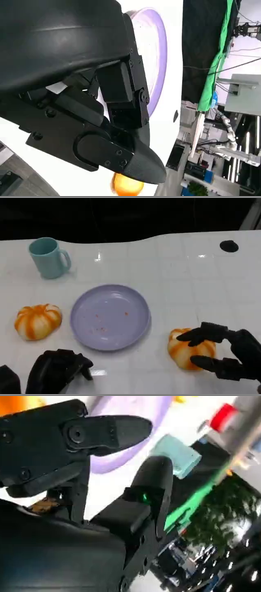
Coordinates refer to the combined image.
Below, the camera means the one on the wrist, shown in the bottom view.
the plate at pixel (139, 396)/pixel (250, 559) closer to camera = plate at pixel (139, 396)
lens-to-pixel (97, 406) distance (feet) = 1
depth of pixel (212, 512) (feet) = 14
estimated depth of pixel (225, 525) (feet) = 14
